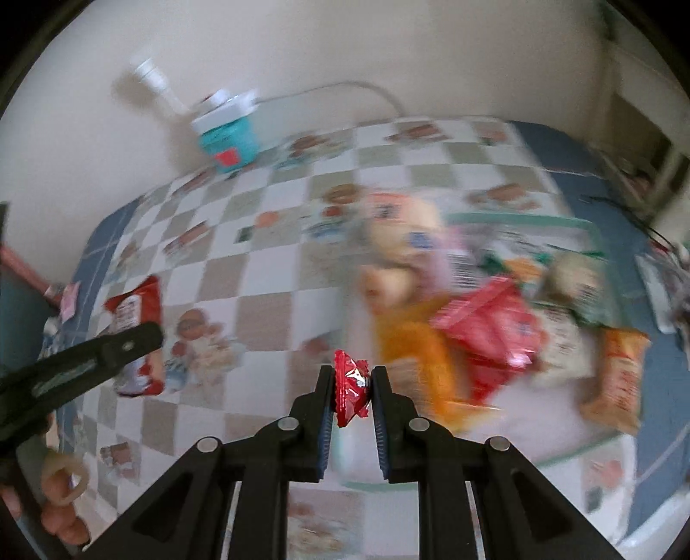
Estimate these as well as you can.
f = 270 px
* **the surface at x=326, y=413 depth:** 88 millimetres.
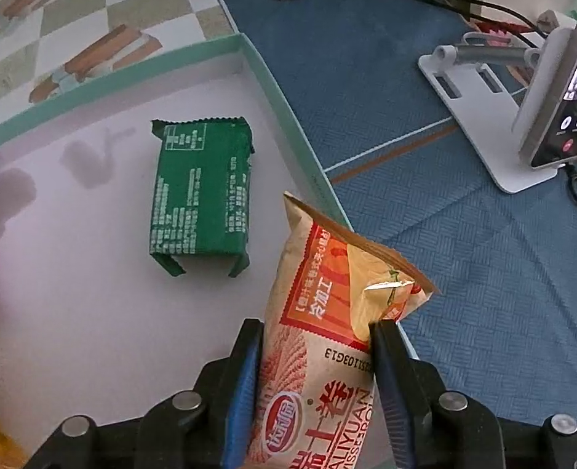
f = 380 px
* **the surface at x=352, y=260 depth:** 117 millimetres.
